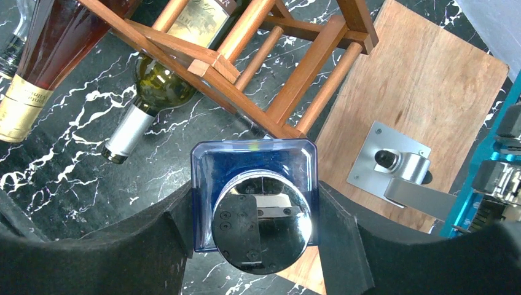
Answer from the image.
I want to know the distance between the gripper fingertips and the wine bottle seen at (209, 16). A rough figure will do. Answer: 8 inches
What distance along the pointing axis separates the jaws from the gold foil cap seen at (26, 98)? A rough figure will do. Answer: 4 inches
Find the left/right offset of the gold foil cap seen at (26, 98) relative to the tips of the gripper. A rough figure will do. Answer: left 8 inches
